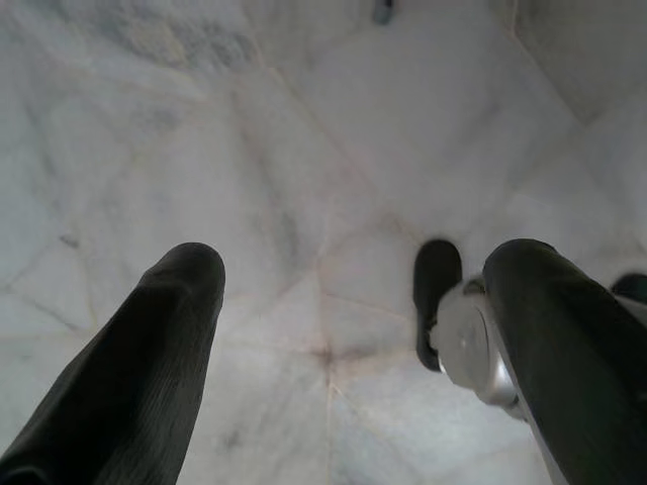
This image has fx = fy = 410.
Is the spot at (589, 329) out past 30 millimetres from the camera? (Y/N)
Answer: Y
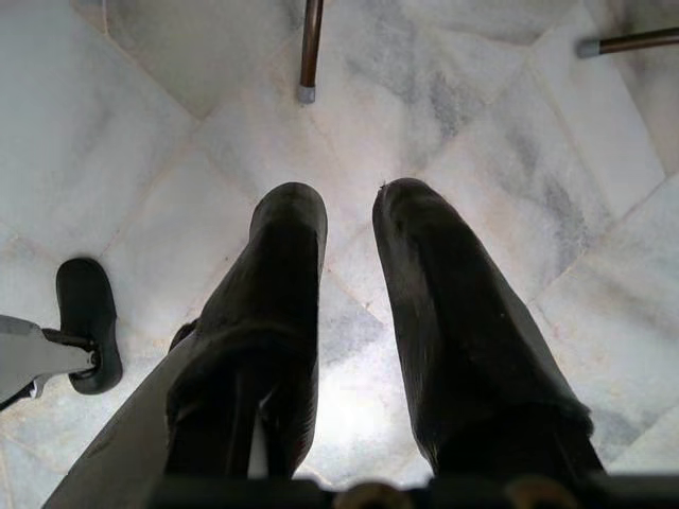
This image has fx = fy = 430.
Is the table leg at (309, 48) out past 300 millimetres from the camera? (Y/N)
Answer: Y
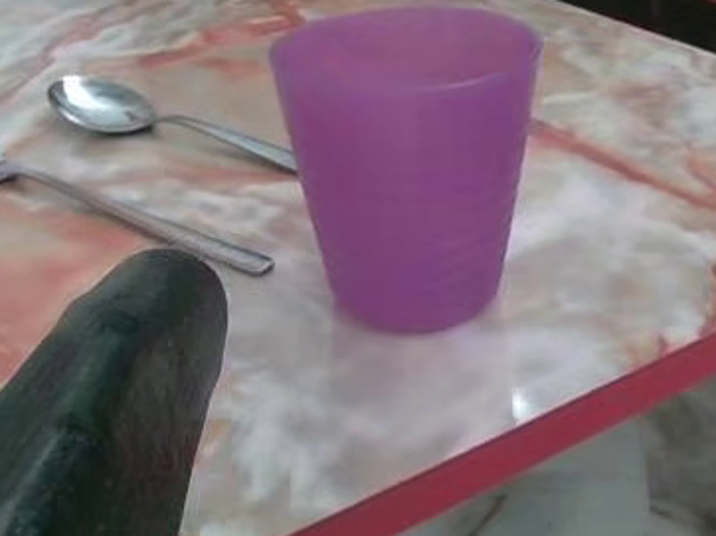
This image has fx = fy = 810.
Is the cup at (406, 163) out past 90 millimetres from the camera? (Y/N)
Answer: Y
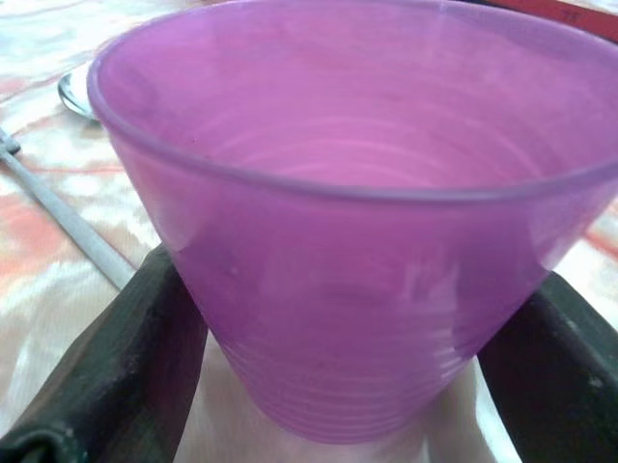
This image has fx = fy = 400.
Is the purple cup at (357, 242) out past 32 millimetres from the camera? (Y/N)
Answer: Y
